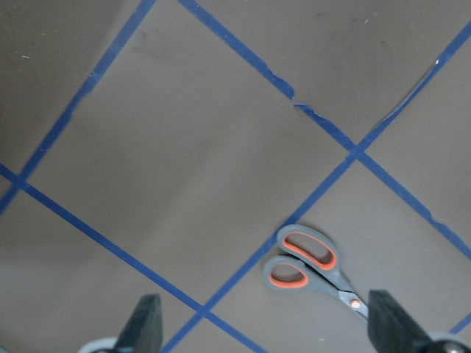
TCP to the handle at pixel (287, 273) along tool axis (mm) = 202
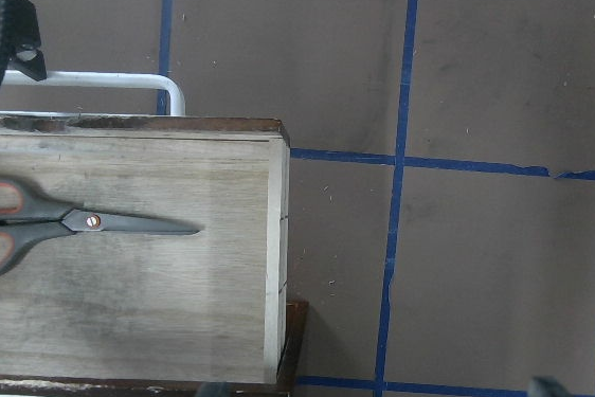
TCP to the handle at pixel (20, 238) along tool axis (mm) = 158
